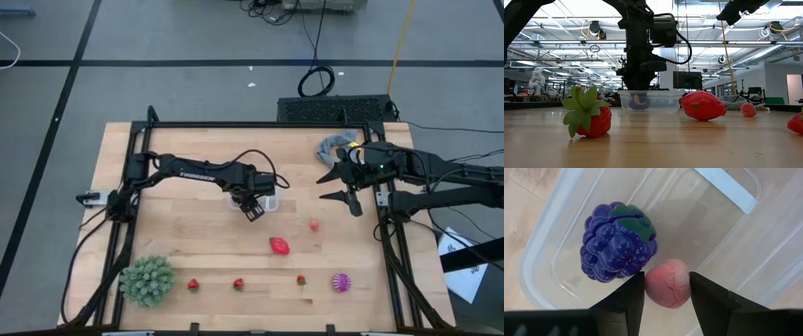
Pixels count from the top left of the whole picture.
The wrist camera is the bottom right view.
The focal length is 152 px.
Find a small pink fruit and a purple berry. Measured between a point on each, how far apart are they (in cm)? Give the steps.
Small pink fruit: pixel (668, 283), depth ~ 9.0 cm
Purple berry: pixel (617, 242), depth ~ 8.5 cm
Difference in the image plane ~ 3.8 cm
Depth difference = 9.0 - 8.5 = 0.5 cm
Distance = sqrt(difference in the image plane**2 + depth difference**2) = sqrt(3.8**2 + 0.5**2) = 3.8 cm
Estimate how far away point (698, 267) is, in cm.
13.2
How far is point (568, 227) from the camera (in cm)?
13.2
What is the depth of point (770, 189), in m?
0.114
